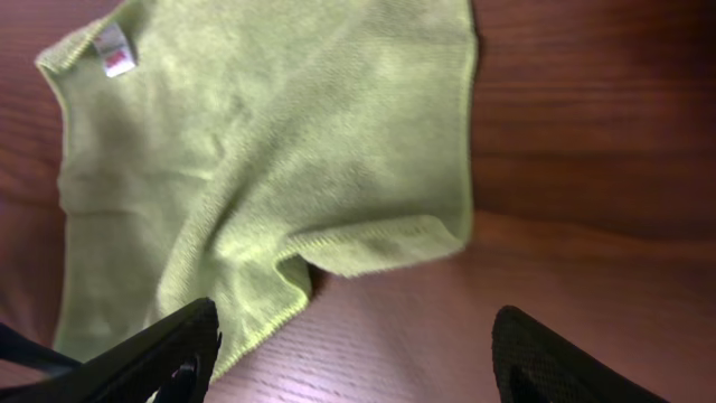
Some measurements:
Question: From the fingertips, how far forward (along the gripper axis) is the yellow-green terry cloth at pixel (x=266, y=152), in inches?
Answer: The yellow-green terry cloth at pixel (x=266, y=152): 4 in.

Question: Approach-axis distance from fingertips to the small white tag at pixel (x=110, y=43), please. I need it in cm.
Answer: The small white tag at pixel (x=110, y=43): 21 cm.

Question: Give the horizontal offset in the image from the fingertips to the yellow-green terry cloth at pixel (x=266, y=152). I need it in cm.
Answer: Approximately 5 cm to the left.

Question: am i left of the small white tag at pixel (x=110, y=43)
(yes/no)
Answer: No

